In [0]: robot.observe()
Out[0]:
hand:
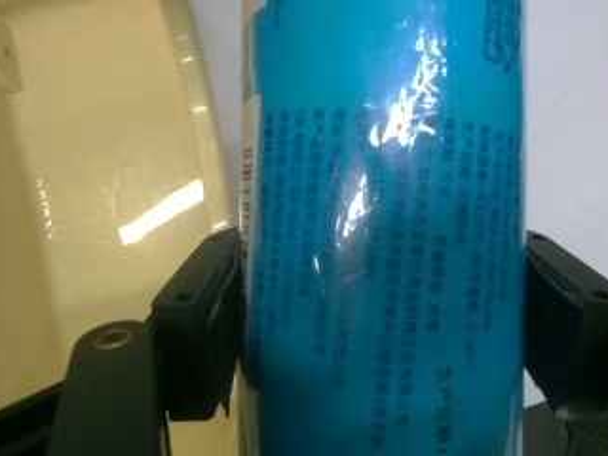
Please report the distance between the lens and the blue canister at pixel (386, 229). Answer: 2.6 in
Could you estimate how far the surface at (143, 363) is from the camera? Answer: 2.4 in
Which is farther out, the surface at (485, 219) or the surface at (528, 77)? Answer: The surface at (528, 77)
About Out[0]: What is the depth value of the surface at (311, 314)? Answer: 2.7 in
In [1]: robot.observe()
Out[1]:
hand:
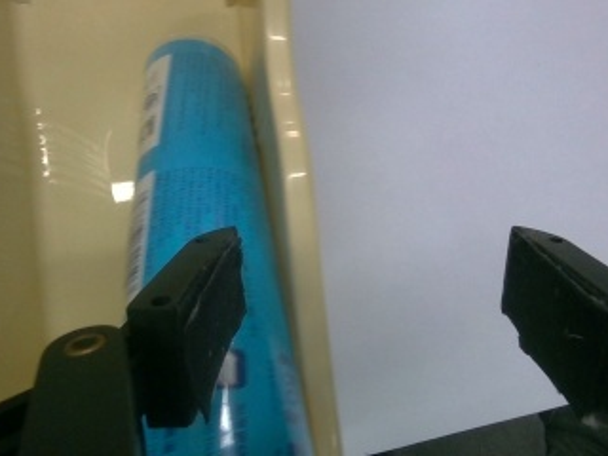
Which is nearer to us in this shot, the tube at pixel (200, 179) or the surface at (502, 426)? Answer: The tube at pixel (200, 179)
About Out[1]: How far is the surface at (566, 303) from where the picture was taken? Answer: 2.9 in
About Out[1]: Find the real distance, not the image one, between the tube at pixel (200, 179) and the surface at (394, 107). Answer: 7.5 in
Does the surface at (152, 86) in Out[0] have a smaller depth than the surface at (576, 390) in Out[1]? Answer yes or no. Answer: No
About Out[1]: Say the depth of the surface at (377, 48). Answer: 12.1 in
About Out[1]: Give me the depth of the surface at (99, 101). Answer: 11.0 in
